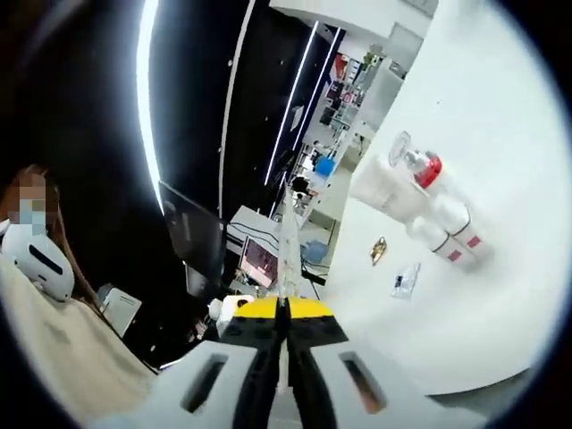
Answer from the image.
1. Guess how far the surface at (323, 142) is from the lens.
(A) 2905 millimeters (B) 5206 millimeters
B
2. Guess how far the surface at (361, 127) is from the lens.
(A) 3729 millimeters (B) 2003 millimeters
B
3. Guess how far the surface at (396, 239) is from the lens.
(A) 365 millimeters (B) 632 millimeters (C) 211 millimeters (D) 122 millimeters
A
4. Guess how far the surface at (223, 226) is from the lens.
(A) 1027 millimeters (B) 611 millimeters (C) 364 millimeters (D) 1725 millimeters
B
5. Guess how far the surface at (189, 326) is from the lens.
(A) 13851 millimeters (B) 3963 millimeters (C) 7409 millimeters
B
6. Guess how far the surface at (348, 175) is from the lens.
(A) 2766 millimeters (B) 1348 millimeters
A
